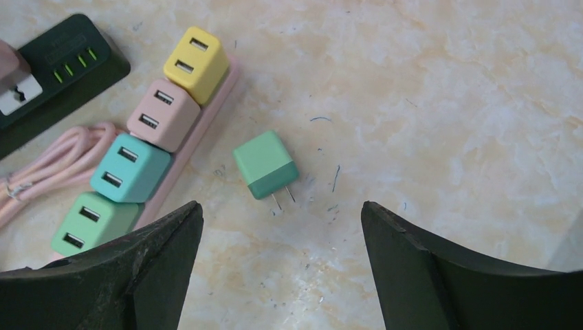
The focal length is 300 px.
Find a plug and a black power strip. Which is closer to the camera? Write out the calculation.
Plug: at (161, 122), depth ~ 18.7 cm
Black power strip: at (73, 56), depth ~ 23.3 cm
Comparison: 18.7 < 23.3
Closer: plug
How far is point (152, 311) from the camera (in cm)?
9.4
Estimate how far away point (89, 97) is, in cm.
25.5
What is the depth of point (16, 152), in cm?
25.2
